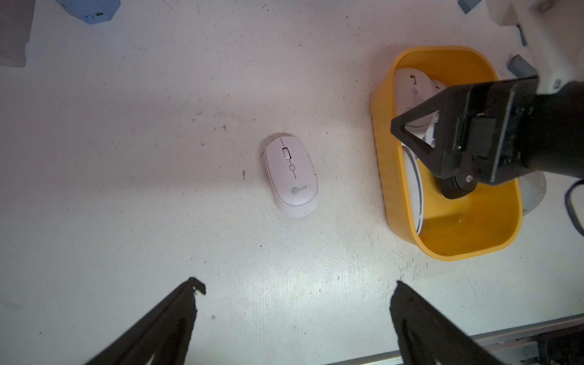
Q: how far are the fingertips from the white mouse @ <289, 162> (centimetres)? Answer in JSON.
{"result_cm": 17.3}
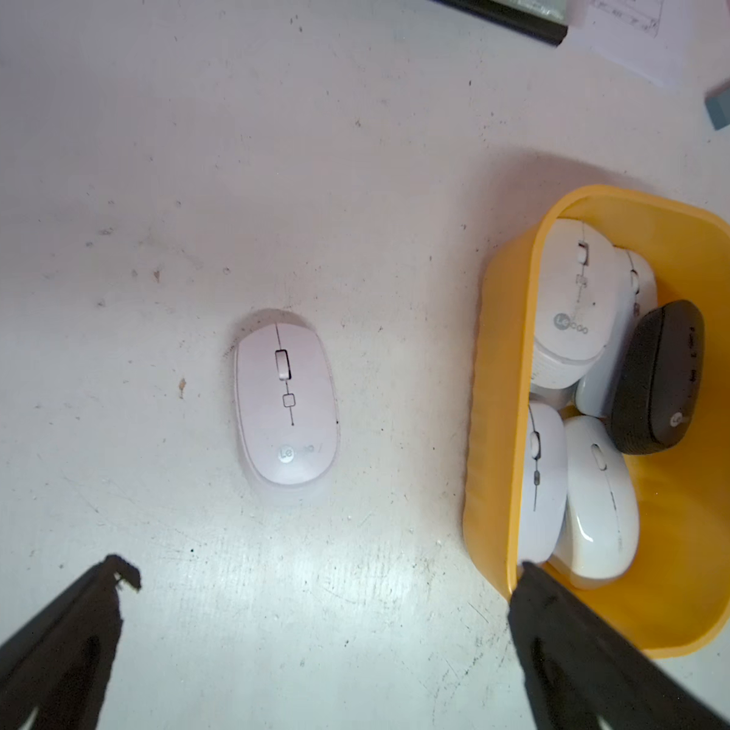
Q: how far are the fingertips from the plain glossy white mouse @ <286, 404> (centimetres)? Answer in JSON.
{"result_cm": 13.4}
